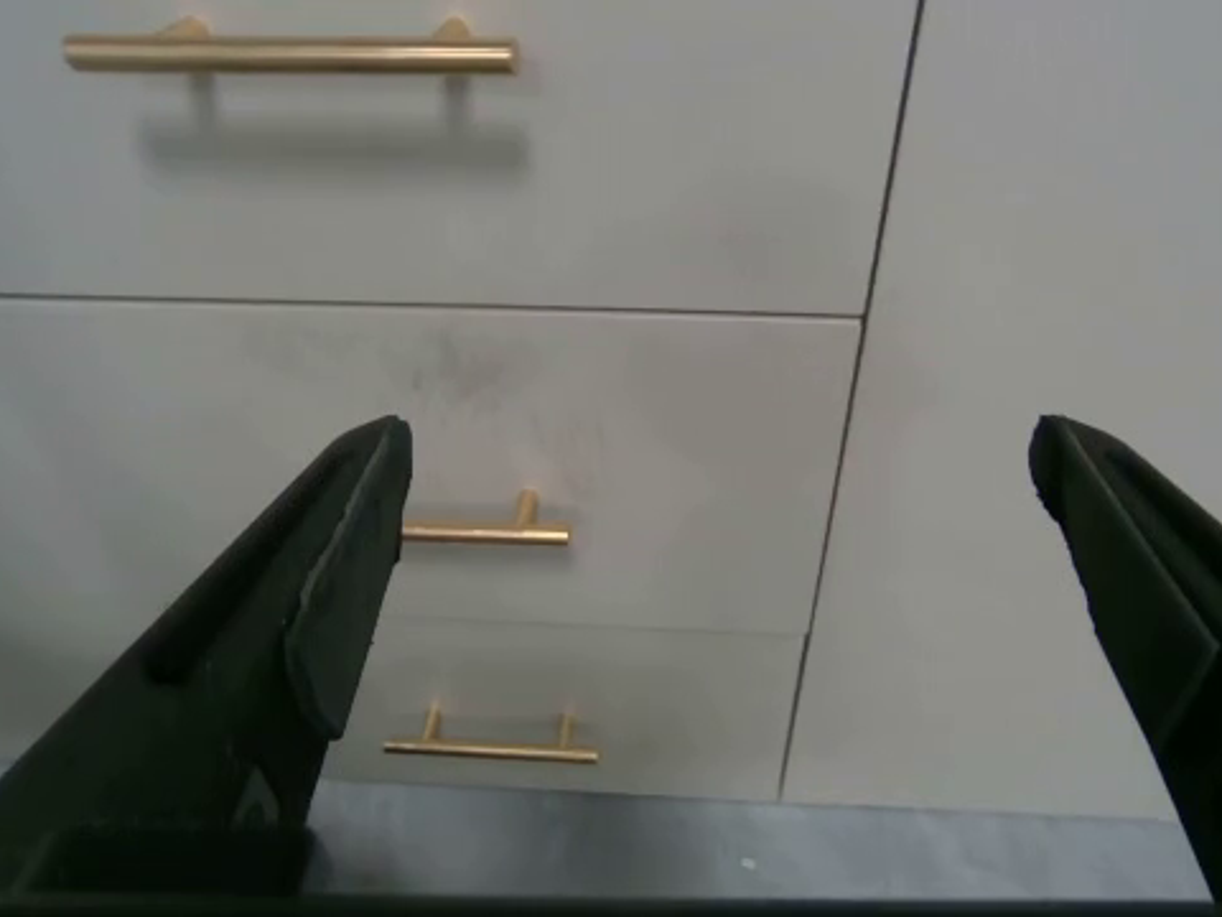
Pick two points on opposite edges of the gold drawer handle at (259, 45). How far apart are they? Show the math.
Real span ≈ 13.3 cm
Opposite edges: (64, 45), (515, 45)
Apparent span = 515 − 64 = 451 px
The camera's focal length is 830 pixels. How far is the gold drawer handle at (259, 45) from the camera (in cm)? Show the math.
Depth = focal length × real span / apparent span = 830 × 13.3 / 451 = 24.5 cm
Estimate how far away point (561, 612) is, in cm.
46.9
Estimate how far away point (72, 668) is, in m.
0.55
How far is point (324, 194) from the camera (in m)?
0.30
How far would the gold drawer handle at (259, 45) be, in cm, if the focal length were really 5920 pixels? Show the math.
Depth = focal length × real span / apparent span = 5920 × 13.3 / 451 = 174.6 cm
